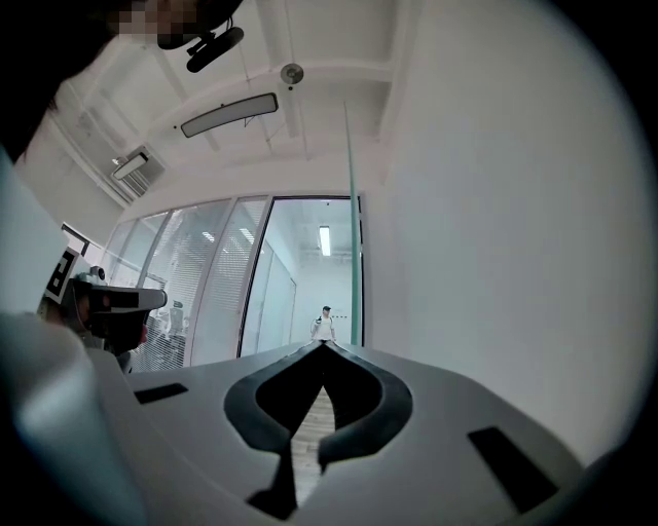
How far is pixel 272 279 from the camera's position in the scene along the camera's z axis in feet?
9.226

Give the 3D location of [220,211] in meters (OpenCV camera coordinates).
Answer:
(-1.181, -0.582, 1.478)

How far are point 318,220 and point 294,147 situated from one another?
6.539 ft

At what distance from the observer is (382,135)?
180.5 cm

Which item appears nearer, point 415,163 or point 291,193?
point 415,163

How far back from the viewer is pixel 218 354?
93.9 cm

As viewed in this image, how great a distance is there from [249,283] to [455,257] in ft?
4.484

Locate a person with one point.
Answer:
[323,323]

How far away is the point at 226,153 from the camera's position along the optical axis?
2030 mm

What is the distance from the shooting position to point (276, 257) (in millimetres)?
2926

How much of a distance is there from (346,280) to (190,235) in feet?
13.509

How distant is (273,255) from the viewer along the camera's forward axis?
281.4 centimetres

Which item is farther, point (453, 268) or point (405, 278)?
point (405, 278)

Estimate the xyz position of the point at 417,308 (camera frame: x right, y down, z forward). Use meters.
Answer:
(0.576, 0.287, 0.886)

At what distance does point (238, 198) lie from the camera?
1.538m

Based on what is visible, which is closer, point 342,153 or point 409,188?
point 409,188

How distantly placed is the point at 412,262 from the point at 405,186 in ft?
2.240

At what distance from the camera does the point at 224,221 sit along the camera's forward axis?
1408 mm
